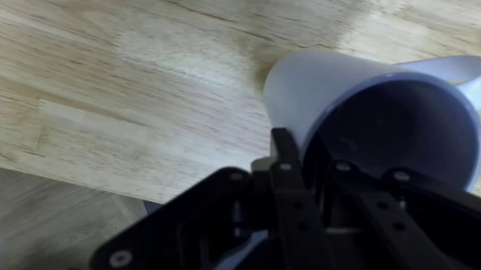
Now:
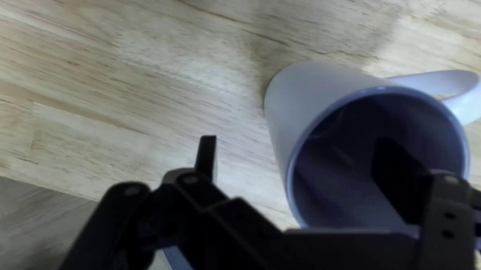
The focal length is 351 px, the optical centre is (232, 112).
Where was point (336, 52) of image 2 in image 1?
[316, 46]
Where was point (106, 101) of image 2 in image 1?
[108, 97]
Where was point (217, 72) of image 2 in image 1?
[209, 67]
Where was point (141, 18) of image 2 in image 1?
[138, 20]
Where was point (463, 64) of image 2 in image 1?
[429, 53]
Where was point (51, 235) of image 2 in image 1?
[47, 235]
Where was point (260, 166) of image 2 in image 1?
[251, 152]
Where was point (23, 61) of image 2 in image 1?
[29, 62]
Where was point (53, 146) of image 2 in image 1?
[59, 139]
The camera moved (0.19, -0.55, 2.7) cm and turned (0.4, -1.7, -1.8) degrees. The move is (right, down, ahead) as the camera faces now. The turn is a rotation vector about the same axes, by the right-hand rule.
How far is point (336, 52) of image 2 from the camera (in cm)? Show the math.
In image 1: (316, 46)
Lens distortion: small
Without the rotation = (316, 46) rotated by (-0.4, 1.7, 1.8) degrees = (329, 51)
Shift in x = 329 - 336 = -7 px, too small to triangulate
Depth by eye: about 26.9 cm
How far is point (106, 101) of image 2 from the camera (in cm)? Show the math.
In image 1: (108, 97)
Lens distortion: small
Without the rotation = (108, 97) rotated by (-0.4, 1.7, 1.8) degrees = (120, 96)
Shift in x = 120 - 106 = 14 px
Pixels from centre = 120 - 232 = -112 px
Depth = (focal length * move right - pixels from centre * move ahead) / shift = (351 * 0.19 - (-112) * 2.7) / 14 = (66.69 - (-302.4)) / 14 = 369.09 / 14 = 26.4 cm
